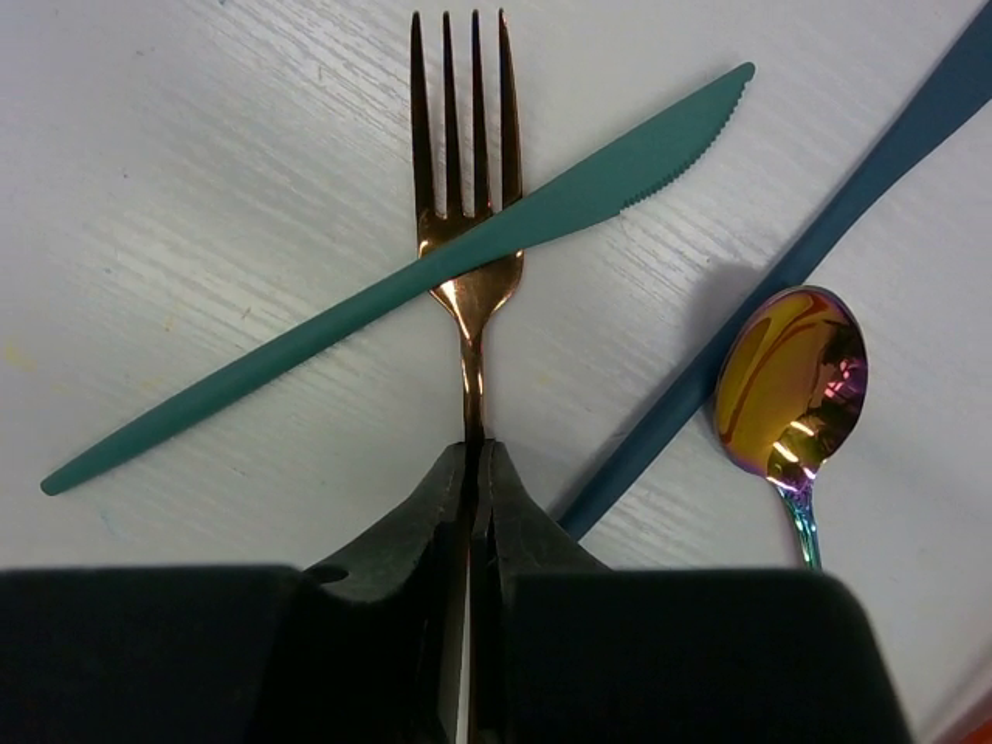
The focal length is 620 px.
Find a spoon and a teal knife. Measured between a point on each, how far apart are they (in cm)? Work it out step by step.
Spoon: at (794, 378), depth ~ 12.6 cm
Teal knife: at (642, 161), depth ~ 13.3 cm
Offset across the image ~ 5.6 cm
Depth offset = 13.3 - 12.6 = 0.7 cm
Total distance = sqrt(offset across the image**2 + depth offset**2) = sqrt(5.6**2 + 0.7**2) = 5.6 cm
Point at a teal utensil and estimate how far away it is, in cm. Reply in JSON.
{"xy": [955, 89], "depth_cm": 13.0}
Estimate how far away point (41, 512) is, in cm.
15.8
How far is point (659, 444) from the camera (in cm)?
14.9
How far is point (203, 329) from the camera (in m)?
0.14
